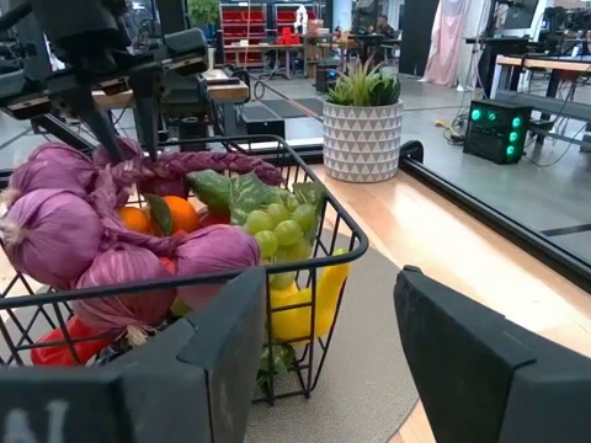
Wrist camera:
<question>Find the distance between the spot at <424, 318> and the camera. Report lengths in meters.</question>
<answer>0.087 m.</answer>
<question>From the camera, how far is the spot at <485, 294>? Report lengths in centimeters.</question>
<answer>39.4 cm.</answer>
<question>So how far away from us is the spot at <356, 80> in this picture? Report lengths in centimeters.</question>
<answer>65.2 cm.</answer>
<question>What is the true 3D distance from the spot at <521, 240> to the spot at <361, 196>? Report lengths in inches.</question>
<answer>9.4 in.</answer>
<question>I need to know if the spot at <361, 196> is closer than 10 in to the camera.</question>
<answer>No.</answer>
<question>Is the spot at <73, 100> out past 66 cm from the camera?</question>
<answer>No.</answer>
